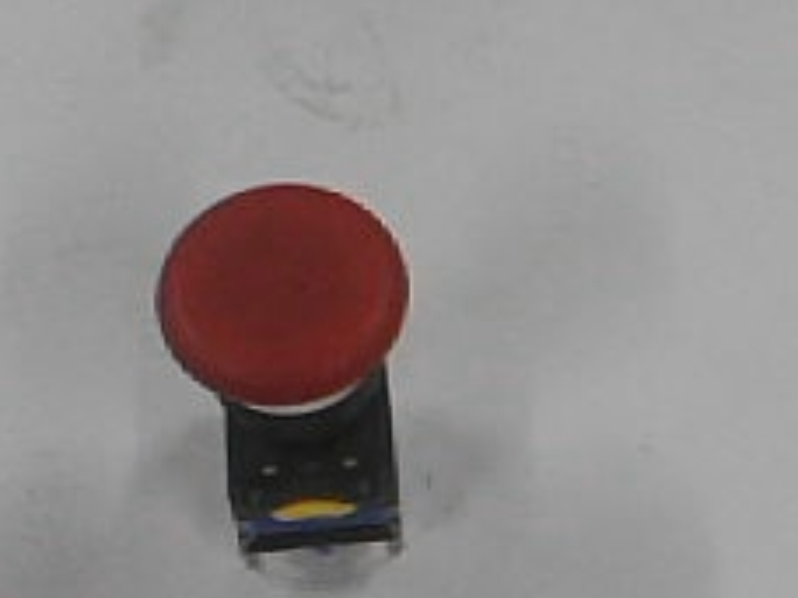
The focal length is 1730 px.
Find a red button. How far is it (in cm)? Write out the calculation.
Pixel: (281, 299)
Edge pixels: (155, 297), (407, 297)
Span in the image = 407 - 155 = 252 px
Real span ~ 3.8 cm
Depth = focal length * real span / span in the image = 1730 * 3.8 / 252 = 26.1 cm
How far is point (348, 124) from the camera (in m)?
0.373
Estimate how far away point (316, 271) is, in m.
0.265
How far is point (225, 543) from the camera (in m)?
0.325
